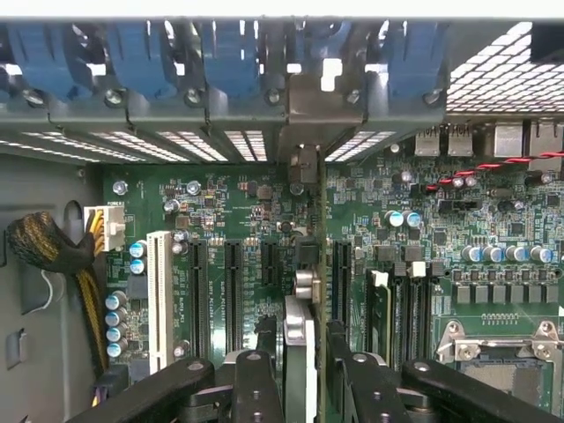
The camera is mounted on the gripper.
Operator: Find the real distance, not the image one, between the green motherboard at pixel 220,212 and the gpu at pixel 298,338. Tell me briefly.
Robot: About 9.1 centimetres apart.
Operator: In terms of distance from the camera, does the white socket at pixel 160,295 exceed the gpu at pixel 298,338? True or false?
Robot: True
Operator: Is the camera closer to the black expansion sockets at pixel 233,282 than to the spot at 30,248? True or false?
Robot: False
Operator: Please estimate how far the black expansion sockets at pixel 233,282 lies from the processor socket at pixel 502,361. Tell me briefly.
Robot: It comes to 16.5 centimetres.
Operator: Is distance camera to the processor socket at pixel 502,361 smaller than 40 centimetres? True or false?
Robot: True
